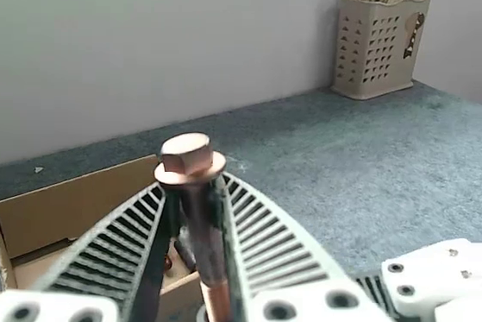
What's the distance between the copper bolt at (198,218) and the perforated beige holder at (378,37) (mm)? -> Around 542 mm.
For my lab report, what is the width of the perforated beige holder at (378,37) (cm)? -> Looks like 12.5 cm.
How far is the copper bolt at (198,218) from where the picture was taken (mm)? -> Looks like 113 mm.
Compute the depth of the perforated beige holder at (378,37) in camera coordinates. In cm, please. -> Its depth is about 56.8 cm.
